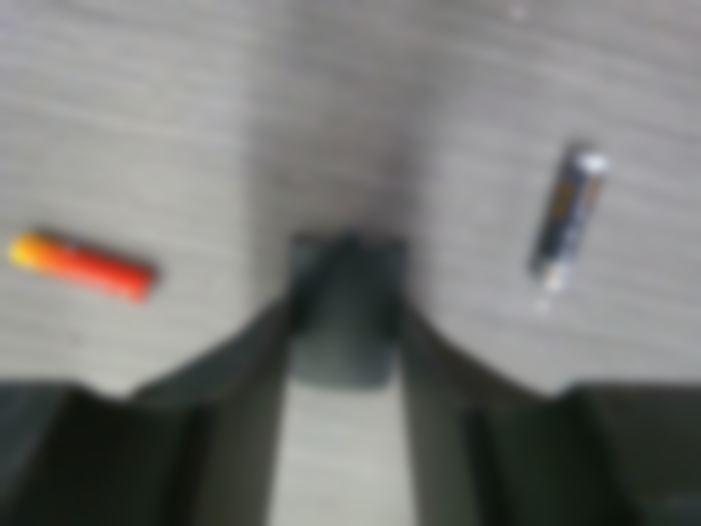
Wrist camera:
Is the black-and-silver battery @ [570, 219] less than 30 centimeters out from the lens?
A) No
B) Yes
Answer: B) Yes
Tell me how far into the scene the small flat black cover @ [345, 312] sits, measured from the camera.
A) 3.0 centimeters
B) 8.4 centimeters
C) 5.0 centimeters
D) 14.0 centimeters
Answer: D) 14.0 centimeters
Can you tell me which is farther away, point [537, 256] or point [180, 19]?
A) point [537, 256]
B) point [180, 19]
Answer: A) point [537, 256]
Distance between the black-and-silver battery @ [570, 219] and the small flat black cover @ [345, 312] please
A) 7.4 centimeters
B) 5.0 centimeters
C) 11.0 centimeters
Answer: A) 7.4 centimeters
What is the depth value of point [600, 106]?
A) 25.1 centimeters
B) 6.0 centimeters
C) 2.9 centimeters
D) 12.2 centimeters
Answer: D) 12.2 centimeters
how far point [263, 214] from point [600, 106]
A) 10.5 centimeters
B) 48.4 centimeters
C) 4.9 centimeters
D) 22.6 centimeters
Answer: A) 10.5 centimeters
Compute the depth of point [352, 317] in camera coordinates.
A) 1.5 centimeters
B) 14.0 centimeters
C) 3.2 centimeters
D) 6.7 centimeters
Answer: B) 14.0 centimeters
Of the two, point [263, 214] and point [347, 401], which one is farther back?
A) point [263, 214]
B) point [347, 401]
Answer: B) point [347, 401]
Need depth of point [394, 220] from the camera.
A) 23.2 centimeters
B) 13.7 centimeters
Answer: B) 13.7 centimeters
